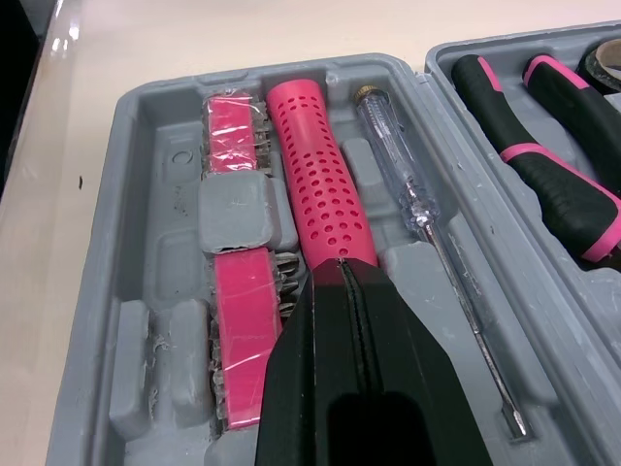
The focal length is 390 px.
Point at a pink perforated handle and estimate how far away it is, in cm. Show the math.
Position in the image: (315, 185)
Edge pixels: (287, 184), (347, 169)
Apparent size = √((347 - 287)² + (184 - 169)²) = 62 px
Real size ≈ 2.1 cm
Depth = focal length × real size / apparent size = 390 × 2.1 / 62 = 13.2 cm
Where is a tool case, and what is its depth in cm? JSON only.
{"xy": [156, 108], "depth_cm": 15.4}
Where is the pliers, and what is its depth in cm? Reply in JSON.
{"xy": [553, 165], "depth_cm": 11.8}
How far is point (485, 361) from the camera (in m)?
0.091
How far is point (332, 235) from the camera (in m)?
0.111
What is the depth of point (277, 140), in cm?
14.5
